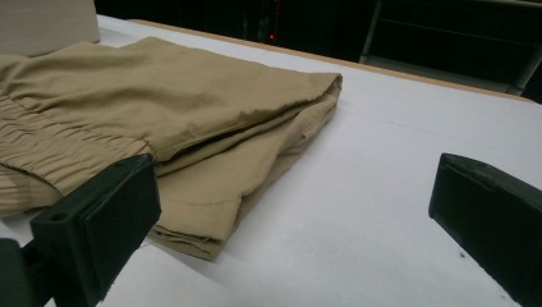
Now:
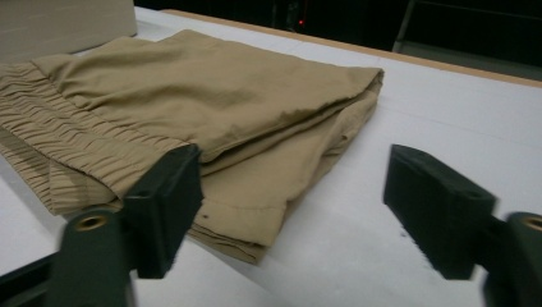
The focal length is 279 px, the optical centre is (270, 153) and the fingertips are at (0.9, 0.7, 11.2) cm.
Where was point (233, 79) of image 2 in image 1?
[196, 84]
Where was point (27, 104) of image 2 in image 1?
out of view
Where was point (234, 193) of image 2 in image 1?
[191, 192]
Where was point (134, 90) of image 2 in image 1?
[90, 92]
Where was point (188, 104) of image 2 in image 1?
[148, 107]
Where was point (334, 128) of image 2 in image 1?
[291, 127]
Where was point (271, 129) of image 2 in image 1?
[230, 129]
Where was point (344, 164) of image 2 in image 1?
[304, 162]
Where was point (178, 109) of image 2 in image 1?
[137, 111]
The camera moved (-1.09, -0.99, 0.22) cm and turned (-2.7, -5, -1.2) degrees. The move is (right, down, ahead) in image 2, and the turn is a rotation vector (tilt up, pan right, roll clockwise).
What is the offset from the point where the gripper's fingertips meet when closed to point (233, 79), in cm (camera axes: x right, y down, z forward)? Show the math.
In image 1: (196, 84)
Lens distortion: small
Without the rotation = (196, 84) rotated by (2.7, 5, 1.2) degrees = (222, 70)
Parallax in x = 222 - 233 = -11 px
Pixels from centre = 222 - 270 = -48 px
Depth = (focal length · move right - pixels from centre · move ahead) / parallax = (279 · (-1.09) - (-48) · 0.22) / (-11) = (-304.11 - (-10.56)) / (-11) = -293.55 / (-11) = 26.7 cm
Right of the camera = (x - centre x) · depth / focal length = (233 - 270) · 26.7 / 279 = -3.5 cm
Down from the camera = (y - centre y) · depth / focal length = (79 - 153) · 26.7 / 279 = -7.1 cm
Offset = (right, down, depth) - fingertips = (-3.5, -7.1, 26.7) - (0.9, 0.7, 11.2) = (-4.4, -7.8, 15.5) cm
Between the fingers? no
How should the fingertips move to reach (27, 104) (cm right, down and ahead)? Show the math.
In image 1: out of view, so can't triangulate
Depth by eye ≈ 21.7 cm
Right of the camera ≈ -19.1 cm
Down from the camera ≈ -3.9 cm
Offset = (right, down, depth) - fingertips = (-19.1, -3.9, 21.7) - (0.9, 0.7, 11.2) = (-20.0, -4.6, 10.5) cm
Between the fingers? no
